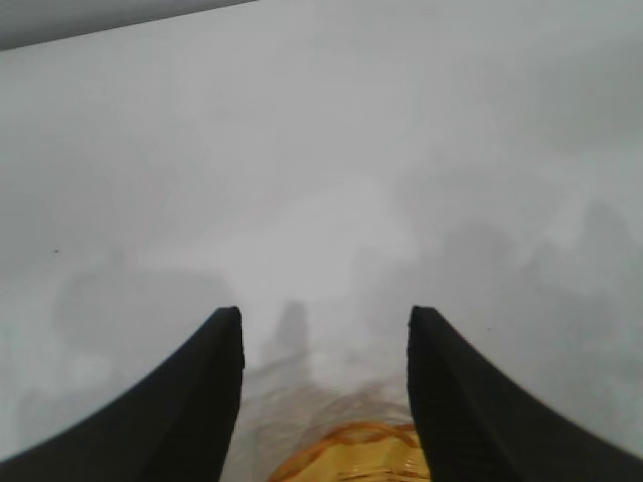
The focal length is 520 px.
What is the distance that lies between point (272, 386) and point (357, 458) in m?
0.052

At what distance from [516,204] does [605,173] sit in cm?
6.7

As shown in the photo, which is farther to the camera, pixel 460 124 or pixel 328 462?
pixel 460 124

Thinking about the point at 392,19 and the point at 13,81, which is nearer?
the point at 13,81

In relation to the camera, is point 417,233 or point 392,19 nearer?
point 417,233

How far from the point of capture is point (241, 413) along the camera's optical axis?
0.248 m

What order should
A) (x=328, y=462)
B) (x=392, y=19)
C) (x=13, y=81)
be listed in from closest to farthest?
(x=328, y=462)
(x=13, y=81)
(x=392, y=19)

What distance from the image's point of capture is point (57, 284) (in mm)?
247

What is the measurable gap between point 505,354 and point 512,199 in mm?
89

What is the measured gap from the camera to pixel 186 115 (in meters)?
0.288

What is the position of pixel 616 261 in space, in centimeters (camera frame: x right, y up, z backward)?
(16.8, -2.0, -30.5)

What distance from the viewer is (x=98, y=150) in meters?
0.274

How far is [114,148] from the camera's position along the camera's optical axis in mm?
275

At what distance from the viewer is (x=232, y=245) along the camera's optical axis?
267 millimetres

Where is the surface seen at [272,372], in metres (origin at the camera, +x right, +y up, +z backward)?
(-0.027, -0.071, -0.255)

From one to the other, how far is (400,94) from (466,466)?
0.854 feet

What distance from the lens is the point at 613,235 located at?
310mm

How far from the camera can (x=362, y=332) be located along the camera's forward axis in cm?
26.8

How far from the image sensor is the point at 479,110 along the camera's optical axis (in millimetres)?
320

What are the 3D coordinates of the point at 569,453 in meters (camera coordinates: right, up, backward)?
(0.031, -0.029, -0.067)

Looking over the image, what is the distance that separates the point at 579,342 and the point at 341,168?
163 millimetres

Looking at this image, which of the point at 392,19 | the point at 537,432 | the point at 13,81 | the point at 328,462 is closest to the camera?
the point at 537,432

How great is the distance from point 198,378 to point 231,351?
19 mm
